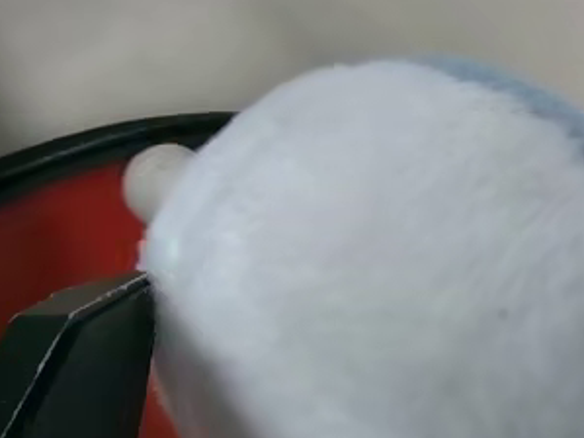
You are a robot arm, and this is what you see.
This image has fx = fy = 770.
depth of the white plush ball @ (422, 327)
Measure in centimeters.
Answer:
7.8 cm.
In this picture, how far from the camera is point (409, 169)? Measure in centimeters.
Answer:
8.6 cm.
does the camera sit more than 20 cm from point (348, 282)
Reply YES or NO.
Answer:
NO.
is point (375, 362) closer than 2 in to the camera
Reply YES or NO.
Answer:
NO.
